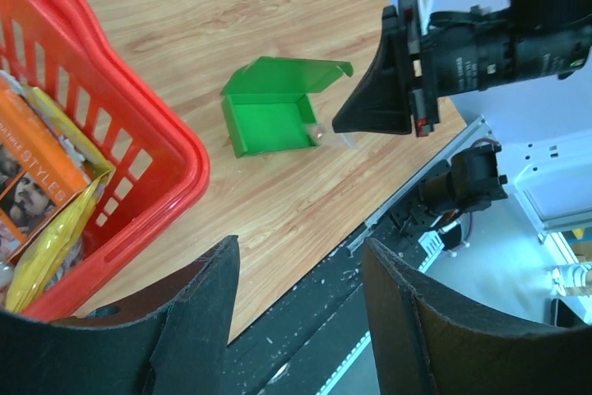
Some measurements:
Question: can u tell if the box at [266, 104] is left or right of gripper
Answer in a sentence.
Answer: For alignment with the box at [266, 104], the direction of travel is left.

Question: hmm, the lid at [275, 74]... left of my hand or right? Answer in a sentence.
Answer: The lateral correction needed for the lid at [275, 74] is to the left.

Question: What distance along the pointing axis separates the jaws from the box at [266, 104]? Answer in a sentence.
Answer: The axial distance from the jaws to the box at [266, 104] is 349 mm.

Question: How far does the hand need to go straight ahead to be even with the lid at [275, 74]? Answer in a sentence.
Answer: Counting only the direction the gripper points, the lid at [275, 74] is ahead of the jaw tips by 304 mm.

